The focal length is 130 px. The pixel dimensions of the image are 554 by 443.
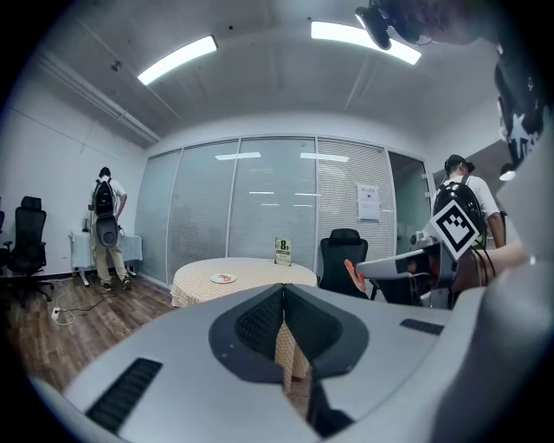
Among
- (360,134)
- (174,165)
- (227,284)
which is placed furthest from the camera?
(174,165)

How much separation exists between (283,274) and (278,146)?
1.598 metres

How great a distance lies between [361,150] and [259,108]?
172.0 centimetres

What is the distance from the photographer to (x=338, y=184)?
153.4 cm

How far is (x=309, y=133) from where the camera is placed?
1.609m

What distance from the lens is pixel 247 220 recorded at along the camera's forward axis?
1.585 m

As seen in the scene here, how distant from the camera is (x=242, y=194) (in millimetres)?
1621

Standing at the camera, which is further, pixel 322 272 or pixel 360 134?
pixel 360 134

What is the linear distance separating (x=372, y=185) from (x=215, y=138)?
7.778 ft

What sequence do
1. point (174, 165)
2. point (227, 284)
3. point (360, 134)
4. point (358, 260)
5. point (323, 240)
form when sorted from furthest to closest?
point (174, 165) → point (360, 134) → point (323, 240) → point (358, 260) → point (227, 284)

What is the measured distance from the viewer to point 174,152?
1.797 m

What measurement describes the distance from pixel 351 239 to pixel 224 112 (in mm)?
2728

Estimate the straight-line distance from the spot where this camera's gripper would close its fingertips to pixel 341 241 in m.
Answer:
1.396

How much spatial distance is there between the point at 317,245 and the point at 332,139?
146.7 cm

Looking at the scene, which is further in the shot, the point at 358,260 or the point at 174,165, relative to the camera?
the point at 174,165

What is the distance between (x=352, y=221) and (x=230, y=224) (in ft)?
4.991

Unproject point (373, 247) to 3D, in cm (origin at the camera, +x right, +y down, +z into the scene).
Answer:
(118.6, 34.3, 142.3)

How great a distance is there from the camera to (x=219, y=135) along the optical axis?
1.740 m

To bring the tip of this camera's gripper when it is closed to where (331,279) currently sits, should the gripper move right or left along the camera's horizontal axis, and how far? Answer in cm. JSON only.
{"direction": "right", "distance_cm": 56.2}

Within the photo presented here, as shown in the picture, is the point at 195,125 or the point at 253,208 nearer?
the point at 253,208

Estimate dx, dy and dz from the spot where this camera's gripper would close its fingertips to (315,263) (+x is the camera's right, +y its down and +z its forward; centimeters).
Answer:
(41.5, 44.8, 134.6)

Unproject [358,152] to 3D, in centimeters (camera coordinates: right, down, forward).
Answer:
(112.0, -96.3, 155.5)

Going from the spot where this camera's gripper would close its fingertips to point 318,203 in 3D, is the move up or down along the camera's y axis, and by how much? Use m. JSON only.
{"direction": "up", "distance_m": 0.259}

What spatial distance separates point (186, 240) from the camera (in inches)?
63.86

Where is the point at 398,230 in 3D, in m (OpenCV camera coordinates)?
(1.641, 0.136, 1.427)

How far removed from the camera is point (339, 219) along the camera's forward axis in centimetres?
149.4

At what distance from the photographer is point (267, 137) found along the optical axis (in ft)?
5.430
